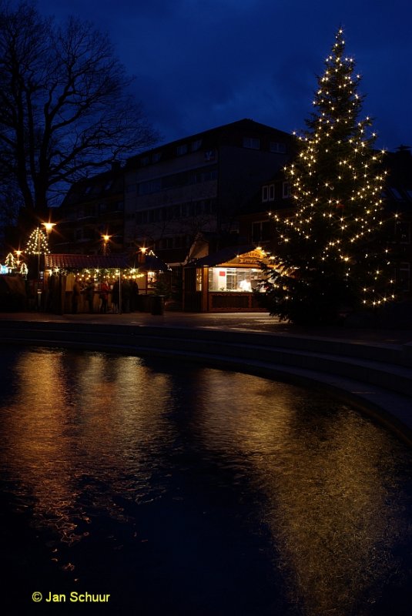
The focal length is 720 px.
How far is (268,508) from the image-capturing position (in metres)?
4.81

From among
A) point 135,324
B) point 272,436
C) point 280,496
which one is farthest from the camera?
point 135,324

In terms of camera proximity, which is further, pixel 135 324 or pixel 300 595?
pixel 135 324

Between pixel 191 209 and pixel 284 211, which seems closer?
pixel 284 211

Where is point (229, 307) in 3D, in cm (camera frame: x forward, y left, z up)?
(3641, -121, 2)

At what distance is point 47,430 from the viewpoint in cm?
762

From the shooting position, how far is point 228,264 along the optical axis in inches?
1403

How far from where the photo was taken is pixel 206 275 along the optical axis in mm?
35719

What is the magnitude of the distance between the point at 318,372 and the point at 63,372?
4660mm

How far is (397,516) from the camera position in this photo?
4.66 metres

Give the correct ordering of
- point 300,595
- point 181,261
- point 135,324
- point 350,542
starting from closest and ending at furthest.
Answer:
1. point 300,595
2. point 350,542
3. point 135,324
4. point 181,261

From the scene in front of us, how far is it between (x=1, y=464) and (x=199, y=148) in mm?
59586

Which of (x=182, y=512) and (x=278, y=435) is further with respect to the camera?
(x=278, y=435)

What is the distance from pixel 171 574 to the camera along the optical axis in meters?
3.60

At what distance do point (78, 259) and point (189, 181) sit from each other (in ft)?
106

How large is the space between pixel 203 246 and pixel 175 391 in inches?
1327

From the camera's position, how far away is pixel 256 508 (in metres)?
4.81

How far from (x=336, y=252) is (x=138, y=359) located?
30.5 feet

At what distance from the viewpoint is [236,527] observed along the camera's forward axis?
4.39m

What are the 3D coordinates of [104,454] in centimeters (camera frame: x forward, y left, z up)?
(652, 92, -133)

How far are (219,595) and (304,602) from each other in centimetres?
39

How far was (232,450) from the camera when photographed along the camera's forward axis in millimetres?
6758

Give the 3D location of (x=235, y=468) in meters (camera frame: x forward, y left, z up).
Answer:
(6.04, -0.25, -1.35)
